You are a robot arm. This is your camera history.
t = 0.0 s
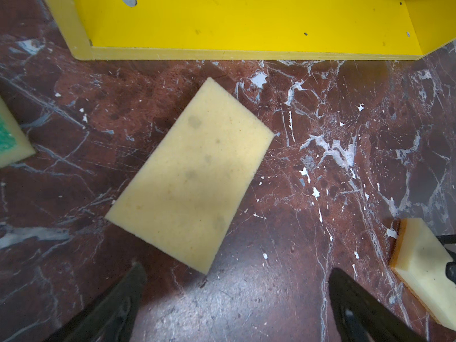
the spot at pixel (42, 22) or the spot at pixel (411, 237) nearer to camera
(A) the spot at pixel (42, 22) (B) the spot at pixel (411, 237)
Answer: A
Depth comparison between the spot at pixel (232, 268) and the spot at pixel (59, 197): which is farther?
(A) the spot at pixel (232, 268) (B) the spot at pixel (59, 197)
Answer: A
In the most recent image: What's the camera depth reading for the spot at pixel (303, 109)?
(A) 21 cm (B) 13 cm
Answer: A
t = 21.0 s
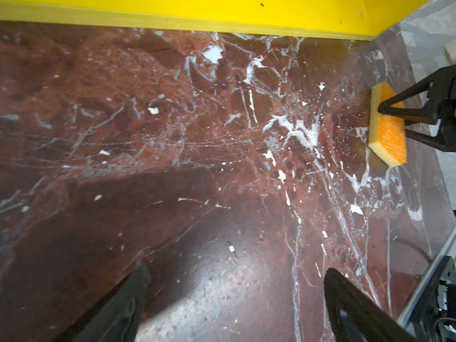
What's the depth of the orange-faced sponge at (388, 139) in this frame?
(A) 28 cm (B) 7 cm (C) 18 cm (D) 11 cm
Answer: A
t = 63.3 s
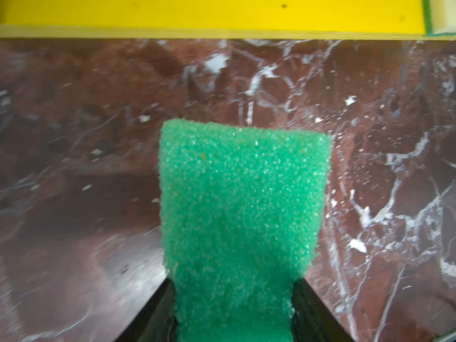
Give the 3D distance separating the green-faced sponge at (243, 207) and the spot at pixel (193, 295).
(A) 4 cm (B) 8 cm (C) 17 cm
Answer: A
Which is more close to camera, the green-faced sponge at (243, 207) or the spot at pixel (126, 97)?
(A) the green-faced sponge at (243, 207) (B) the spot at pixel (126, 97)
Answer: A
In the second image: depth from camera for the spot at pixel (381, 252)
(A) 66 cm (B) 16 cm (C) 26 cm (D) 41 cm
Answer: C
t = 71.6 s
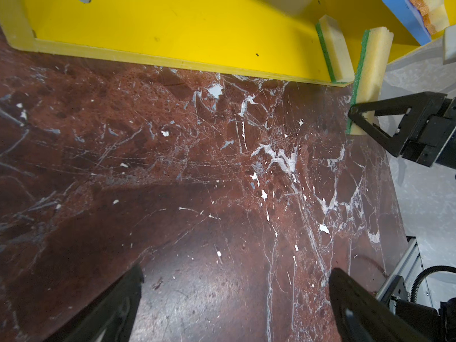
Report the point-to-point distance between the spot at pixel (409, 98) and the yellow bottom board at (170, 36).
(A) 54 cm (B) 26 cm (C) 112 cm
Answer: B
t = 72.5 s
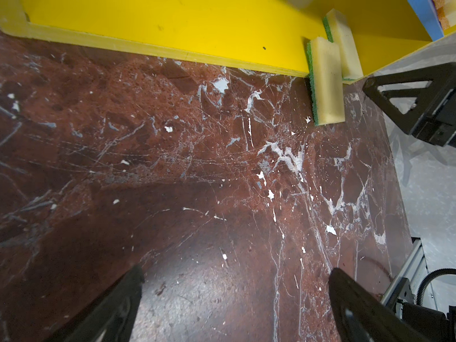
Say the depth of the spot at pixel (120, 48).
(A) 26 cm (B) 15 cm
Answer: B
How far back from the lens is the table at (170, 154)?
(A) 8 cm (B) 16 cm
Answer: B
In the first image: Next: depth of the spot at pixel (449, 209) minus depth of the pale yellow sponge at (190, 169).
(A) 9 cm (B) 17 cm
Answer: B
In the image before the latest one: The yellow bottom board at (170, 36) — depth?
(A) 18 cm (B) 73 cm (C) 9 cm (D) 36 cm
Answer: A
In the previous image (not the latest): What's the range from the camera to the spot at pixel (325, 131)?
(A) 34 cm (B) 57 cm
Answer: A
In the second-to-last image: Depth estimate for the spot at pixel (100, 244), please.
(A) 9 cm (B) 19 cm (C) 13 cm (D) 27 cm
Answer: C
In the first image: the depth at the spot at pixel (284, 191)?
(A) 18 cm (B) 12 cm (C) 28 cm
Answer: A
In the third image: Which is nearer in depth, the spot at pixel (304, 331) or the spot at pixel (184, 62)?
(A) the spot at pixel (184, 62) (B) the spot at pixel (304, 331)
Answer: B
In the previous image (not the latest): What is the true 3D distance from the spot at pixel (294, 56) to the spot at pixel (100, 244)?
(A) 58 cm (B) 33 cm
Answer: B
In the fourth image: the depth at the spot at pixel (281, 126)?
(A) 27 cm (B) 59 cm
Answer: A
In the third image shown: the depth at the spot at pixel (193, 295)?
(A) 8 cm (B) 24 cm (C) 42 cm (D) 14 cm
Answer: A
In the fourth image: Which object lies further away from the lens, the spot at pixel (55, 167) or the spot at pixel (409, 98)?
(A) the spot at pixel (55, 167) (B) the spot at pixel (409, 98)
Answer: B
